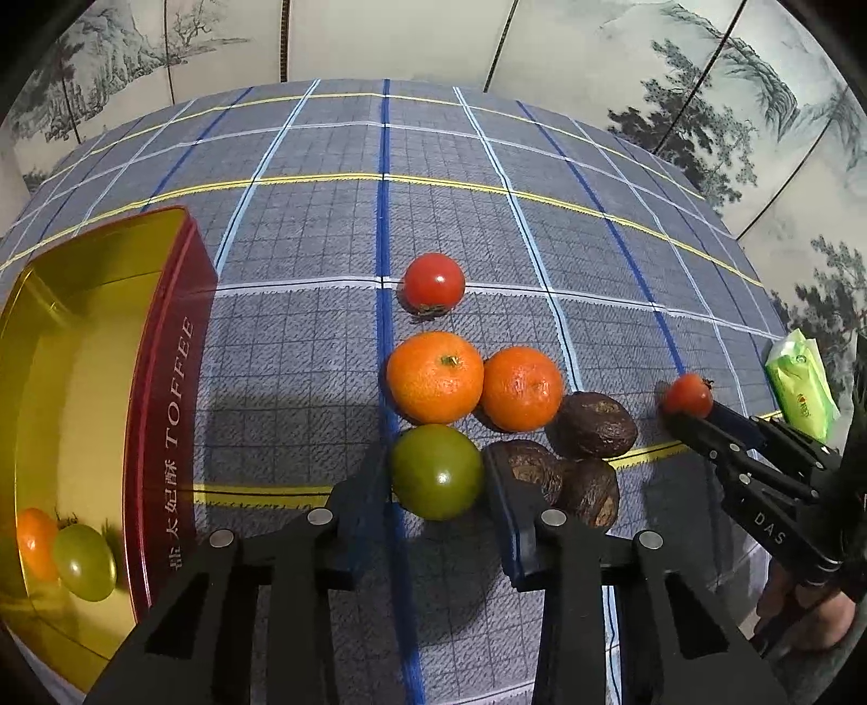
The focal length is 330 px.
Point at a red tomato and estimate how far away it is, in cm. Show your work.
Location: (434, 282)
Endpoints: (410, 306), (455, 262)
Size in pixels = √((455 − 410)² + (306 − 262)²) = 63 px
Real size ≈ 3.1 cm
Depth = focal length × real size ÷ size in pixels = 330 × 3.1 ÷ 63 = 16.2 cm
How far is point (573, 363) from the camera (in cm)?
17.9
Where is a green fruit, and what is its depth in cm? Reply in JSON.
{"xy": [438, 473], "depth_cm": 10.7}
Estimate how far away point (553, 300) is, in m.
0.197
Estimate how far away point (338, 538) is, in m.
0.071
